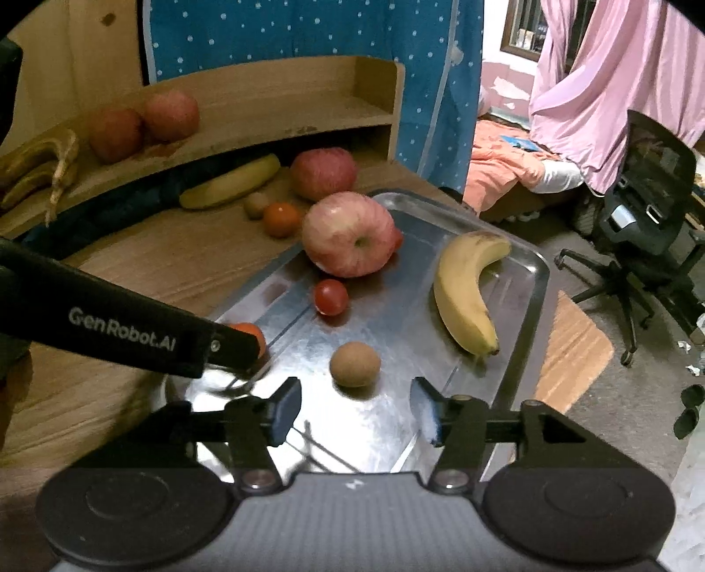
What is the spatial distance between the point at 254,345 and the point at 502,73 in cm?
287.4

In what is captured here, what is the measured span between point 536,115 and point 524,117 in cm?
30.8

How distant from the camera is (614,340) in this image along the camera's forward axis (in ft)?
3.720

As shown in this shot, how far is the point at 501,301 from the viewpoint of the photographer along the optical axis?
243 millimetres

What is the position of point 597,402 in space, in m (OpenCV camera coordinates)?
(0.909, 0.358, 0.941)

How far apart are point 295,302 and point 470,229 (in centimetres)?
18.0

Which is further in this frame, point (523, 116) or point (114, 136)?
point (523, 116)

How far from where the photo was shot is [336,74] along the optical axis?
371 millimetres

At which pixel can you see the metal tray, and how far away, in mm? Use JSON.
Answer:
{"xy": [536, 282], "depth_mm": 256}

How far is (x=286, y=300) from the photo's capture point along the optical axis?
232 mm

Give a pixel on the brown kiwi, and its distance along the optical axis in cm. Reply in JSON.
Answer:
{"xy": [355, 364], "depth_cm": 17.7}

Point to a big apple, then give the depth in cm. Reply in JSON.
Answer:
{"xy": [350, 234], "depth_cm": 21.0}

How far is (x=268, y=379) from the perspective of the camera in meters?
0.191

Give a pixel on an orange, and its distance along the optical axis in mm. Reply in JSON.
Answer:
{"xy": [256, 331], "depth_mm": 186}

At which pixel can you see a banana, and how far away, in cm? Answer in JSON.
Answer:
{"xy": [467, 293], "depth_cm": 21.0}

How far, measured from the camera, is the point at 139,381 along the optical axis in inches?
7.07

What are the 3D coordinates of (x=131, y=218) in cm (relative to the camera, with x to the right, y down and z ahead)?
(-24.5, -9.7, 28.5)

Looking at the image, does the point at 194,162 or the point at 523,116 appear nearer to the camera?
the point at 194,162

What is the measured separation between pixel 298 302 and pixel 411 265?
0.322ft

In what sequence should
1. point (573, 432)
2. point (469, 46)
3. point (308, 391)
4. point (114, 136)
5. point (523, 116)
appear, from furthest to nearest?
point (523, 116) > point (469, 46) > point (114, 136) > point (308, 391) > point (573, 432)

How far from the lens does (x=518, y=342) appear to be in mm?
216

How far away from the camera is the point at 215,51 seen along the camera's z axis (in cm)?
28.7

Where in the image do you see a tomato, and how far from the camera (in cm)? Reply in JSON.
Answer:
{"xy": [331, 297], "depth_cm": 21.4}
